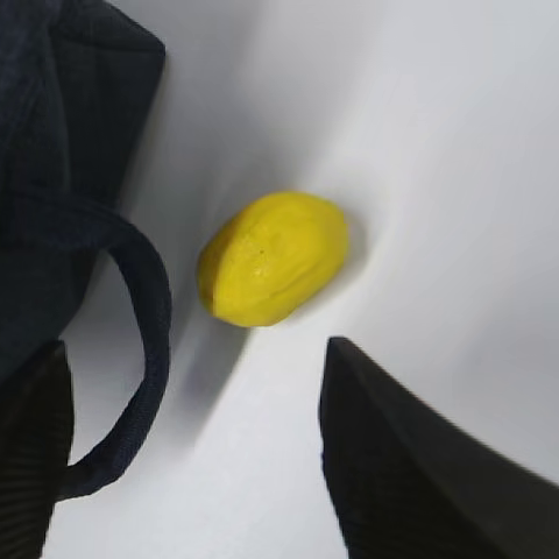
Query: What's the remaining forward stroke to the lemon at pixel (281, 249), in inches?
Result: 4.2 in
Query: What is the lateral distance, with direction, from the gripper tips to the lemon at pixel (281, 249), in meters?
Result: 0.037 m right
